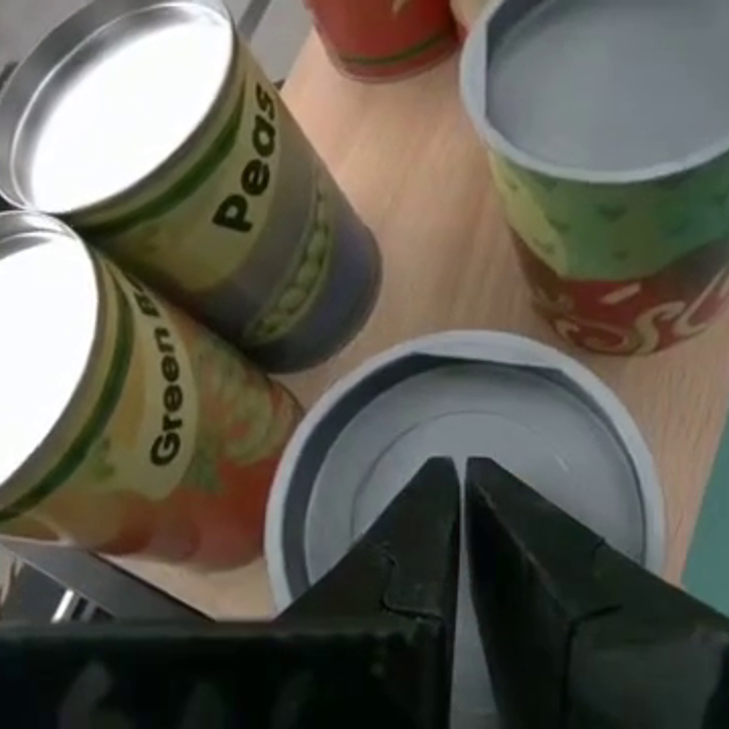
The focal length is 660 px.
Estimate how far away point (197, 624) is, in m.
0.036
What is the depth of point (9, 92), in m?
0.163
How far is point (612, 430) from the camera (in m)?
0.106
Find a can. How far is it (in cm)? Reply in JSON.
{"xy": [51, 416], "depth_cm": 11.8}
